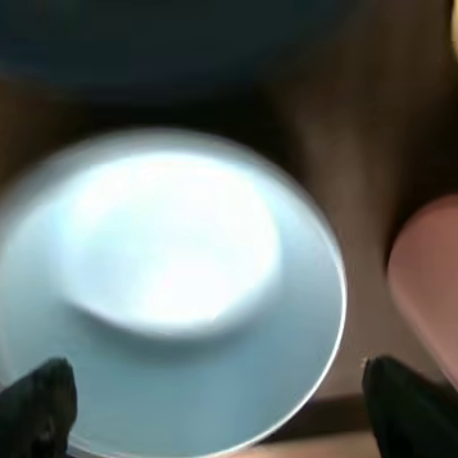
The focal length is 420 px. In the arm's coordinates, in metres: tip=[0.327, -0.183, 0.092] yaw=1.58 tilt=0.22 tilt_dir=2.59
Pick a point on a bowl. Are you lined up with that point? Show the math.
Bowl: pixel (155, 282)
Where the gripper would land: (189, 250)
Error right in the image: about -0.015 m
Error up in the image: about -0.016 m
Image right, in the arm's axes = (cos(yaw), sin(yaw)) = (cos(1.58), sin(1.58)) = (-0.009, 1.000)
Image up, in the arm's axes = (-sin(yaw), cos(yaw)) = (-1.000, -0.009)
Move = error right * image right + error up * image up = -0.015 * (-0.009, 1.000) + (-0.016) * (-1.000, -0.009) = (0.016, -0.015) m
Goal = tip + move = (0.327, -0.183) + (0.016, -0.015) = (0.343, -0.198) m
Length of the move = sqrt(0.016^2 + (-0.015)^2) = 0.022 m
Lined up (within 0.02 m)? 0.022 >= 0.02, so no
